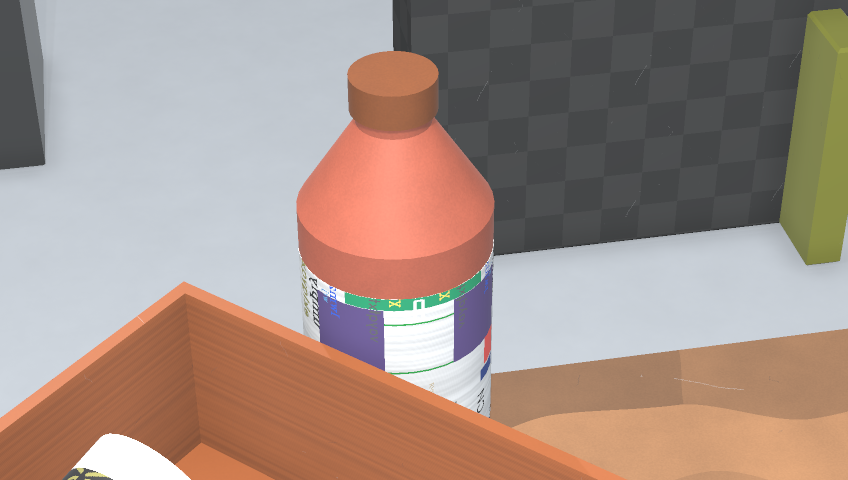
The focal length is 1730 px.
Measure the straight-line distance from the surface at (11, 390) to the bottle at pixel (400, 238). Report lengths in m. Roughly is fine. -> roughly 1.5 meters
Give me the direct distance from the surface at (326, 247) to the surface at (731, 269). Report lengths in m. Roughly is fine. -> Looks like 1.6 meters.
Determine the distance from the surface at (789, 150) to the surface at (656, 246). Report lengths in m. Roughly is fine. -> They're about 0.2 meters apart.
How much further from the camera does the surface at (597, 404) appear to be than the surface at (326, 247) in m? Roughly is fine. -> That's about 0.1 meters.
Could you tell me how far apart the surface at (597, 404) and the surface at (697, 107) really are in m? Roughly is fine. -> About 1.4 meters, straight-line.
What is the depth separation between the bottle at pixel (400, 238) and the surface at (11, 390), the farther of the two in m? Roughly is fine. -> My estimate is 1.4 meters.
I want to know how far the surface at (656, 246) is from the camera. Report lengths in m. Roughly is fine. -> Estimated at 2.2 meters.
